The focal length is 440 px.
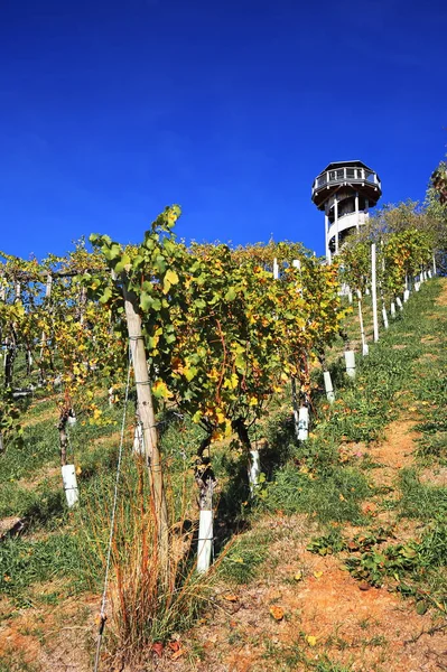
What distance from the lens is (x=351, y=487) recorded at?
5.96m

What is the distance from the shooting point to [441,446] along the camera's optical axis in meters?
6.63

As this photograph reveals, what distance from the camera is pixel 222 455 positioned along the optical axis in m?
8.01

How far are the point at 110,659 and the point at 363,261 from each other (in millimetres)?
16189

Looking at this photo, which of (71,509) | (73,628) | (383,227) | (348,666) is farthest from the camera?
(383,227)

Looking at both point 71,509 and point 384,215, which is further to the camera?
point 384,215

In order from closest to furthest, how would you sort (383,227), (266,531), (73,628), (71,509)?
(73,628) → (266,531) → (71,509) → (383,227)

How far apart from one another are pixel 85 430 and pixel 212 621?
8462mm

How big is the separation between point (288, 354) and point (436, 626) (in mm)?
4889

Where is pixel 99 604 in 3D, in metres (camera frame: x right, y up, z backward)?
(-1.21, -2.60, -4.29)

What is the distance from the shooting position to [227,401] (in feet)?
17.8

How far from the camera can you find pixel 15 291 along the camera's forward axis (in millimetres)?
9984

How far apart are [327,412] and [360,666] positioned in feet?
19.3

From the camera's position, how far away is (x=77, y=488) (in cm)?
730

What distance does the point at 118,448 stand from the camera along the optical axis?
9.80m

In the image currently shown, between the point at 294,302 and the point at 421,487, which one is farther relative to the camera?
the point at 294,302

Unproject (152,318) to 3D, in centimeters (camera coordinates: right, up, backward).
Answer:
(-65, 16, -408)

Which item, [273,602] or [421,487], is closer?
[273,602]

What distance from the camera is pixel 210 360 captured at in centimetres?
553

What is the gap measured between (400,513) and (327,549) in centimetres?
106

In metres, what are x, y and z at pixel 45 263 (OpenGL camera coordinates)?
(-5.89, 2.39, -14.62)

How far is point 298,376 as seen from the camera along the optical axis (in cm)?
812

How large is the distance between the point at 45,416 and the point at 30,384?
15.9 ft
